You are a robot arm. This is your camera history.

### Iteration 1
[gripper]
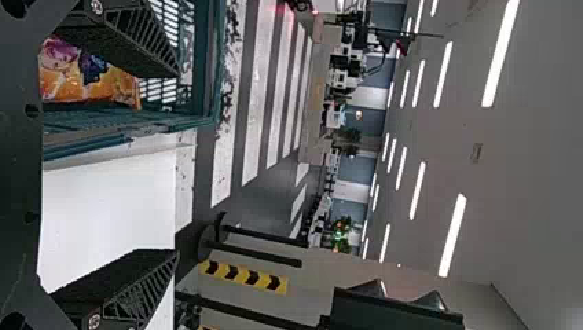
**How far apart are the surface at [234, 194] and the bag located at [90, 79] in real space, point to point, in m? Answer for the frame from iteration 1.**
2.87


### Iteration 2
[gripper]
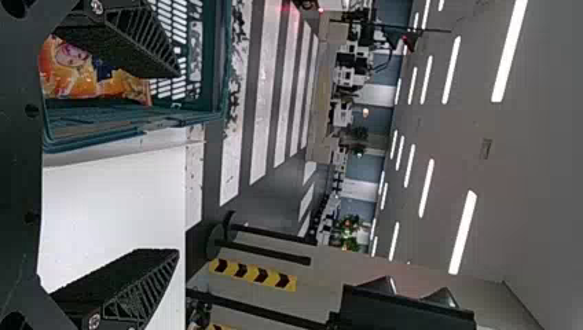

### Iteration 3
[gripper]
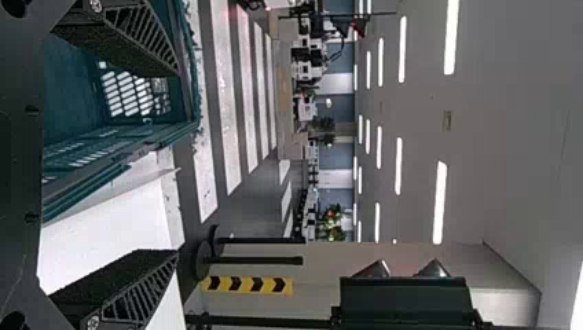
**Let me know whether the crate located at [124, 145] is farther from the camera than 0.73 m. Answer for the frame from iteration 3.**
No

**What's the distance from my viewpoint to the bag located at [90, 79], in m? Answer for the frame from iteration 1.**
0.36

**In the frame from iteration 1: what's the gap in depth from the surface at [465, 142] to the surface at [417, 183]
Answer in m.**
2.09

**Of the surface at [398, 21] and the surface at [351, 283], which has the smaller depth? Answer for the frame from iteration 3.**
surface at [351, 283]

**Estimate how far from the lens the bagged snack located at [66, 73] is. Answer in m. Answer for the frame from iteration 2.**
0.33

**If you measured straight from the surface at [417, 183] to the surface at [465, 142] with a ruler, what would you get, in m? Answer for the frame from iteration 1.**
2.22

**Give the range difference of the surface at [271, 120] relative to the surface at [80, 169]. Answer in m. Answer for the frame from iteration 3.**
5.66

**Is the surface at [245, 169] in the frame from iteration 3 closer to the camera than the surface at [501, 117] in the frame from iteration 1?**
No

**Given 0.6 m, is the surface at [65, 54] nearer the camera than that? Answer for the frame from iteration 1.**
Yes

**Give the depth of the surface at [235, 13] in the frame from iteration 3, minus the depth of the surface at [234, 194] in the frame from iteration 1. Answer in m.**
0.52

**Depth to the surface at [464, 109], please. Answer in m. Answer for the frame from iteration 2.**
4.73

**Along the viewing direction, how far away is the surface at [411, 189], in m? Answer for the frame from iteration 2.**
7.45

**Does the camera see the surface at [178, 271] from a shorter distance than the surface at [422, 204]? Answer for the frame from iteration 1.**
Yes

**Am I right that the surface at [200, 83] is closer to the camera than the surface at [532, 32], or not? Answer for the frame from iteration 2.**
Yes

